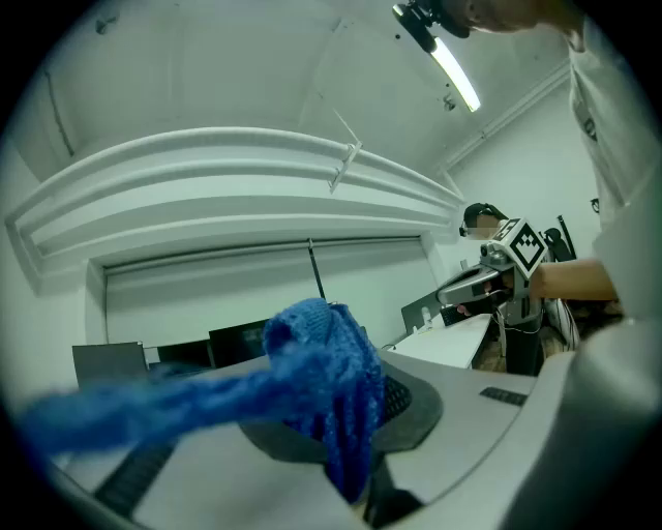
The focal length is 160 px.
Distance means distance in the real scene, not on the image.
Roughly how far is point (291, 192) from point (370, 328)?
1.365 metres

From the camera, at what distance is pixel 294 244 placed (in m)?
1.313

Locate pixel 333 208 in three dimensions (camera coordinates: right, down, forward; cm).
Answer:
(1.6, -53.0, 137.9)

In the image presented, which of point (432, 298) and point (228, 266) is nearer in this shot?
point (228, 266)

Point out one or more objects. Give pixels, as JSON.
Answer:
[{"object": "cloth", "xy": [322, 383]}]

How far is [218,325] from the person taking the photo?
2.979 feet

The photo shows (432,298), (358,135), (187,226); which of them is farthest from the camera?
(358,135)

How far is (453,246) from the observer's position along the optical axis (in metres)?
2.355

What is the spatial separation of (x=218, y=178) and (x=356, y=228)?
3.976 ft

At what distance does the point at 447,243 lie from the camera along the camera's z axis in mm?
2256

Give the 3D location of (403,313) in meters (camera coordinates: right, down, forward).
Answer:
(0.614, 0.399, 1.236)

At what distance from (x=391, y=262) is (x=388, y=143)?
174.0 centimetres

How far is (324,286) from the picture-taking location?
4.371 ft

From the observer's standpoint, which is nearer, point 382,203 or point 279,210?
point 279,210

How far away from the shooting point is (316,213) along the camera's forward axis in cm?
135.4

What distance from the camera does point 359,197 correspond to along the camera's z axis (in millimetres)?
1440

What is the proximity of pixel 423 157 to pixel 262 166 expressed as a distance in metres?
2.788

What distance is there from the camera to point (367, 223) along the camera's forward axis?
1.520 m
